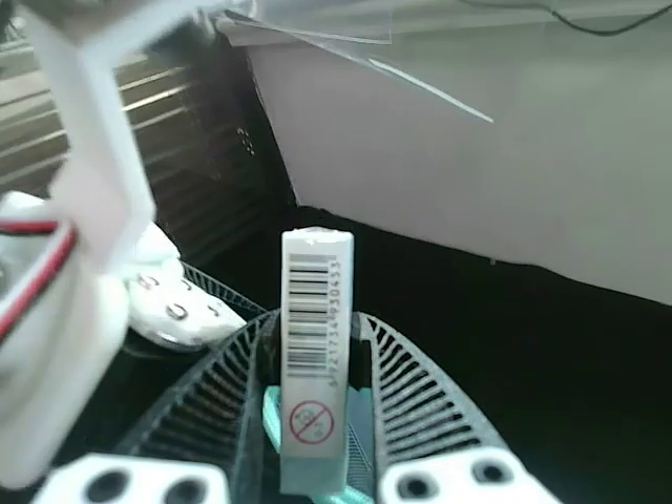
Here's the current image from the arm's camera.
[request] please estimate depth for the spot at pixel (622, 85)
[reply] I'd say 13.1 in.
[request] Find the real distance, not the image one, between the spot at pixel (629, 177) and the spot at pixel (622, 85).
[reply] roughly 2.9 in
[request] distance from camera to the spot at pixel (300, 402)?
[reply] 4.9 in.
